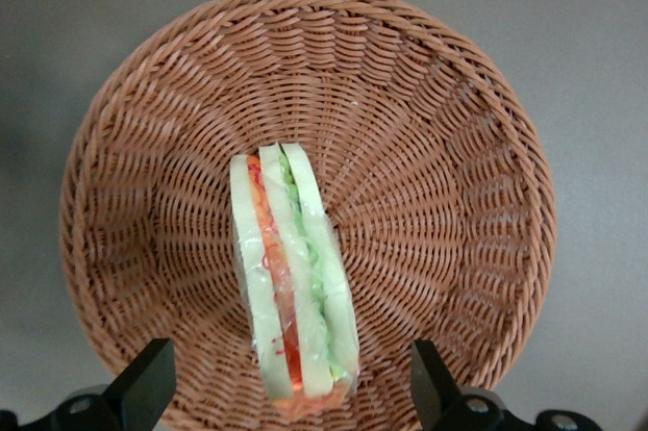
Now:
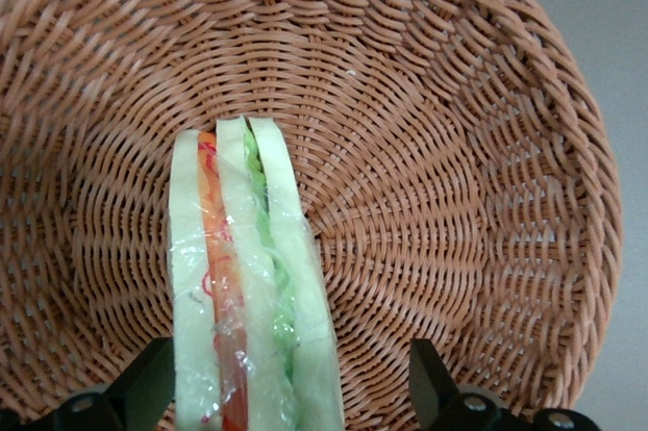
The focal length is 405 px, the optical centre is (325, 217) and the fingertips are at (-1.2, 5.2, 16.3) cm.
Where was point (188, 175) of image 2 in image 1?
[243, 189]
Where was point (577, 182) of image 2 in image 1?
[522, 180]
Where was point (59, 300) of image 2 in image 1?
[151, 282]
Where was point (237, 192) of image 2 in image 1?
[278, 199]
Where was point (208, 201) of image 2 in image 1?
[260, 207]
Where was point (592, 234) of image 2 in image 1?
[533, 216]
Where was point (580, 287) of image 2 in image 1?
[528, 255]
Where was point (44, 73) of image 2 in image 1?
[138, 122]
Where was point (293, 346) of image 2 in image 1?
[324, 297]
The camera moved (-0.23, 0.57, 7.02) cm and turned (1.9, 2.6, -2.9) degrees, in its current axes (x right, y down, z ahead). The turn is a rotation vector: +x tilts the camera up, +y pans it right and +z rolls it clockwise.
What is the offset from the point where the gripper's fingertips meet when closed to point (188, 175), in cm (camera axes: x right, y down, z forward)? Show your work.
Match in image 1: (243, 189)
Lens distortion: small
Without the rotation = (243, 189) rotated by (-1.9, -2.6, 2.9) degrees = (225, 198)
Shift in x = 225 - 188 = 37 px
Pixels from centre = 225 - 325 = -100 px
Depth = (focal length * move right - pixels from centre * move ahead) / shift = (405 * (-0.23) - (-100) * 7.02) / 37 = (-93.15 - (-702)) / 37 = 608.85 / 37 = 16.5 cm
Right of the camera = (x - centre x) * depth / focal length = (188 - 325) * 16.5 / 405 = -5.6 cm
Down from the camera = (y - centre y) * depth / focal length = (175 - 217) * 16.5 / 405 = -1.7 cm
Offset = (right, down, depth) - fingertips = (-5.6, -1.7, 16.5) - (-1.2, 5.2, 16.3) = (-4.4, -6.9, 0.2) cm
Is that point where the fingertips would close? no
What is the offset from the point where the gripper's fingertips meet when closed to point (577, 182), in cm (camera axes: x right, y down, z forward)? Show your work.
Match in image 1: (522, 180)
Lens distortion: small
Without the rotation = (522, 180) rotated by (-1.9, -2.6, 2.9) degrees = (501, 203)
Shift in x = 501 - 577 = -76 px
Pixels from centre = 501 - 325 = 176 px
Depth = (focal length * move right - pixels from centre * move ahead) / shift = (405 * (-0.23) - 176 * 7.02) / (-76) = (-93.15 - 1235.52) / (-76) = -1328.67 / (-76) = 17.5 cm
Right of the camera = (x - centre x) * depth / focal length = (577 - 325) * 17.5 / 405 = 10.9 cm
Down from the camera = (y - centre y) * depth / focal length = (182 - 217) * 17.5 / 405 = -1.5 cm
Offset = (right, down, depth) - fingertips = (10.9, -1.5, 17.5) - (-1.2, 5.2, 16.3) = (12.1, -6.7, 1.2) cm
Is that point where the fingertips would close? no
